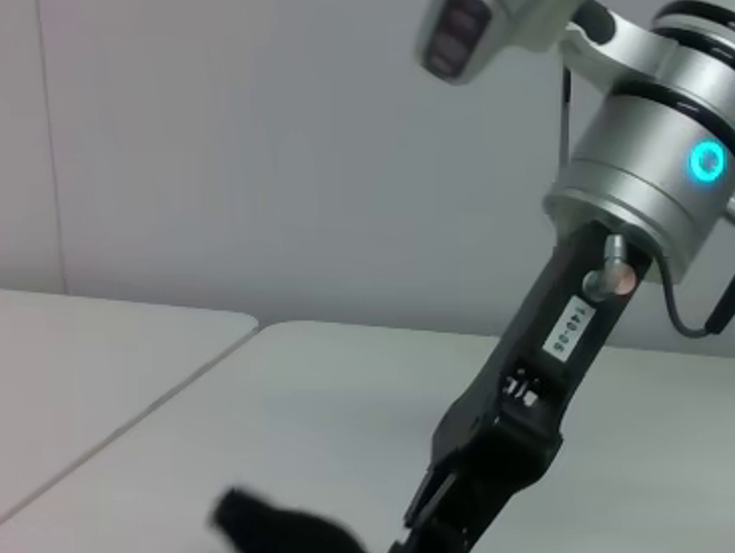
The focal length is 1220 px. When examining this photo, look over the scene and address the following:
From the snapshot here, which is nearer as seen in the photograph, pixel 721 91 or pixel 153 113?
pixel 721 91

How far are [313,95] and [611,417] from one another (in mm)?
311

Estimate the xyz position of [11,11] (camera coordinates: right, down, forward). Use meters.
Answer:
(-0.249, -0.186, 0.887)

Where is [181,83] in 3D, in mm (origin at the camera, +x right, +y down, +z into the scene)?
(-129, -135, 869)

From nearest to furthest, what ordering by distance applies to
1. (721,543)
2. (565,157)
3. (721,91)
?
(721,91) < (721,543) < (565,157)

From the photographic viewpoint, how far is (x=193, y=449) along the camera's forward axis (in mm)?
659

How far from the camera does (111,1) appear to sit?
34.09 inches

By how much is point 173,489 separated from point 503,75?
361mm

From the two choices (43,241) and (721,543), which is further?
(43,241)

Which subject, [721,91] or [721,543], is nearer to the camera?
[721,91]

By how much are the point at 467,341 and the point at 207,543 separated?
31.4cm

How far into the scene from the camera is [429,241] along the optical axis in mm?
854

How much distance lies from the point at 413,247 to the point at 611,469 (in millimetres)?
278

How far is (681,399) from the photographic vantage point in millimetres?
723

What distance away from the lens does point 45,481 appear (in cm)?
62.5

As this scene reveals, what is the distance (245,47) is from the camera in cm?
85.0

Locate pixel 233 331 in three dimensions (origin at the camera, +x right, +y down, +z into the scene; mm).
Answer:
(-92, 38, 845)

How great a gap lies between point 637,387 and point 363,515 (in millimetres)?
238

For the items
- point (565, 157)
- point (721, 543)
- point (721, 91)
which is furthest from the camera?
point (565, 157)

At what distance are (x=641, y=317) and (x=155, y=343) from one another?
0.329 m

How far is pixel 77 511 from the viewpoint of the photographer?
1.936 ft

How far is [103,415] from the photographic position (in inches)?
27.78

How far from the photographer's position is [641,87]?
1.507 ft
